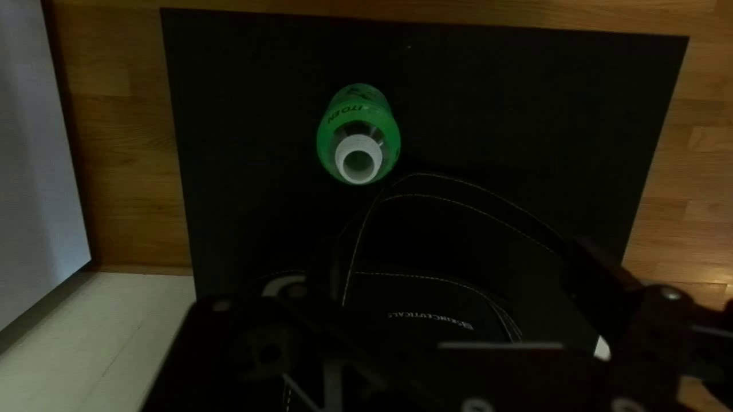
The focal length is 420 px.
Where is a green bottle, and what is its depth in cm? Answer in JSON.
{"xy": [357, 139], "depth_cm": 28.3}
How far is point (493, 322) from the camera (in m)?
0.446
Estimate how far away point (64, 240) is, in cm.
90.0
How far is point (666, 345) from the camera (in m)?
0.088
